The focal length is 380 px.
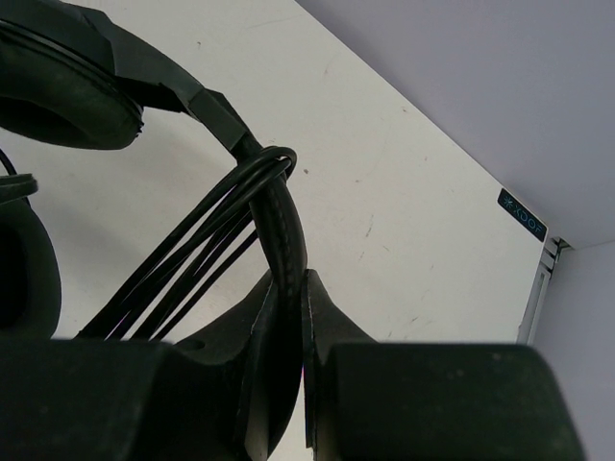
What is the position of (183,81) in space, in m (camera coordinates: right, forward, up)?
(-0.045, 0.134, 0.056)

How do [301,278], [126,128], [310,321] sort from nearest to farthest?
[310,321] < [301,278] < [126,128]

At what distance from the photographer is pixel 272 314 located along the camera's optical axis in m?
0.111

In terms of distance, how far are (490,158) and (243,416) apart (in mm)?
624

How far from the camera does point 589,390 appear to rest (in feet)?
1.575

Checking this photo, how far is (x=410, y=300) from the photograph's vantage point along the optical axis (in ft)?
1.607

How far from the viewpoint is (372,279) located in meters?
0.476

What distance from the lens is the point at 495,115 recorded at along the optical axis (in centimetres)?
53.5

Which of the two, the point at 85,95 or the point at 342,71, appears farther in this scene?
the point at 342,71

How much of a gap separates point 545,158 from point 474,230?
144 mm

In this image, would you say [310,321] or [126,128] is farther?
[126,128]

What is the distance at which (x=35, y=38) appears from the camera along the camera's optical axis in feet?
0.385

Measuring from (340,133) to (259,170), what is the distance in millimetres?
411

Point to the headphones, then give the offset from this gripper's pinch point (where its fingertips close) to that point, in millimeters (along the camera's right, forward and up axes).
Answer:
(67, 91), offset (-75, -24, 65)

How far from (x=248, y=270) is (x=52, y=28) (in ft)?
1.041

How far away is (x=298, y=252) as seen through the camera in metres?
0.126

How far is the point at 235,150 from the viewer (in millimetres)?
128

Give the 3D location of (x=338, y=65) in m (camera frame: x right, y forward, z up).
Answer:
(0.045, 0.544, 0.248)

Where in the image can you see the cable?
[193, 241]
